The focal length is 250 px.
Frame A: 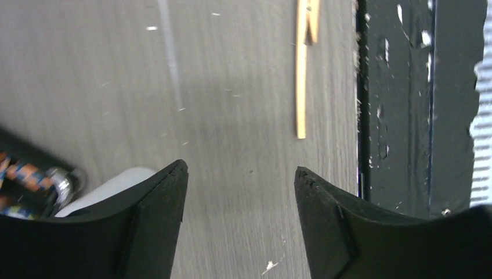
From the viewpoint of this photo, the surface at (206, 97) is 24.8 centimeters away.
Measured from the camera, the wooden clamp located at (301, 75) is 23.4 centimeters away.
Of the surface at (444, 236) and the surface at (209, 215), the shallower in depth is the surface at (444, 236).
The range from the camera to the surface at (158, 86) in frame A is 24.7 centimeters.
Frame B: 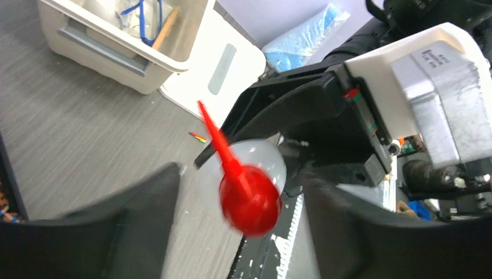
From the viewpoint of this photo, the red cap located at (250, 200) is 12.9 centimeters away.
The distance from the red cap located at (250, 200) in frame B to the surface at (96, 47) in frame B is 29.3 centimeters.
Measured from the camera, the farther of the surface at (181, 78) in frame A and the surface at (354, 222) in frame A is the surface at (181, 78) in frame A.
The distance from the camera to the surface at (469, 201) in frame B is 268.3 centimeters.
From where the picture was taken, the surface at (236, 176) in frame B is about 12.8 centimeters away.
